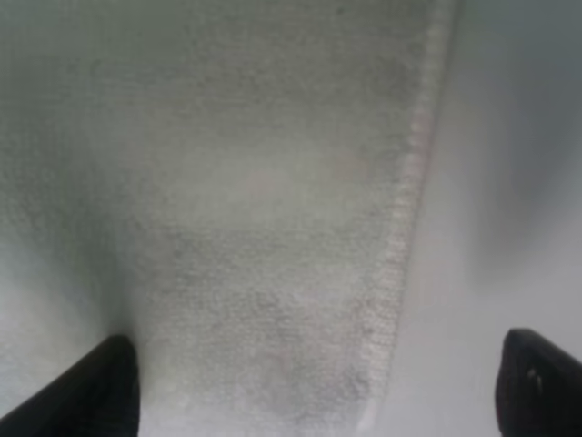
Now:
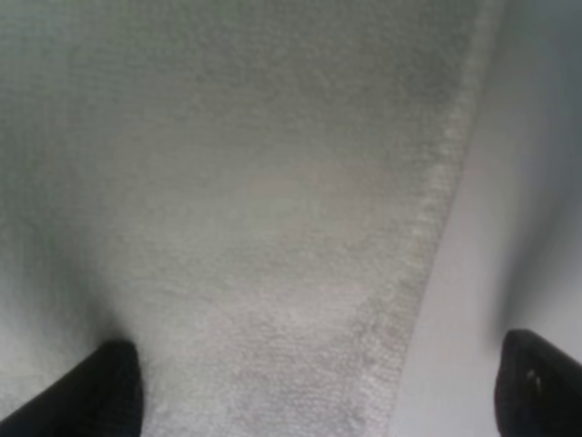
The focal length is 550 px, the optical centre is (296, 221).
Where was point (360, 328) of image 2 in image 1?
[356, 304]
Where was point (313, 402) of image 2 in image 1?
[320, 375]
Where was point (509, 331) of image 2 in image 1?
moved
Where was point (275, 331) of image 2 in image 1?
[285, 311]
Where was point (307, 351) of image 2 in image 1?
[313, 328]
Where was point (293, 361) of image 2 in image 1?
[301, 338]
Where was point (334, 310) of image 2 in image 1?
[335, 291]
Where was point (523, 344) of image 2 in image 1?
on the gripper
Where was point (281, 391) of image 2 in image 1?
[291, 364]
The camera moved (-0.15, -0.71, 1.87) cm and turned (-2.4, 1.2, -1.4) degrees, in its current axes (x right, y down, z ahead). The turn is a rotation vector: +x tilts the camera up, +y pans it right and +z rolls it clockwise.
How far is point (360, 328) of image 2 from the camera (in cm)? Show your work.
Same point in image 1: (356, 304)
Lens distortion: small
Without the rotation = (356, 304) rotated by (2.4, -1.2, 1.4) degrees = (342, 282)
Shift in y = 282 − 328 = -46 px
Pixels from centre = 282 − 221 = 61 px
Depth = (focal length × move down − pixels from centre × move ahead) ÷ shift = (550 × (-0.71) − 61 × 1.87) ÷ (-46) = (-390.5 − 114.07) ÷ (-46) = -504.57 ÷ (-46) = 11.0 cm
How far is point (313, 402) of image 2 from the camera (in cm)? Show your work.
Same point in image 1: (320, 375)
Lens distortion: small
Without the rotation = (320, 375) rotated by (2.4, -1.2, 1.4) degrees = (305, 351)
Shift in y = 351 − 402 = -51 px
Pixels from centre = 351 − 221 = 130 px
Depth = (focal length × move down − pixels from centre × move ahead) ÷ shift = (550 × (-0.71) − 130 × 1.87) ÷ (-51) = (-390.5 − 243.1) ÷ (-51) = -633.6 ÷ (-51) = 12.4 cm
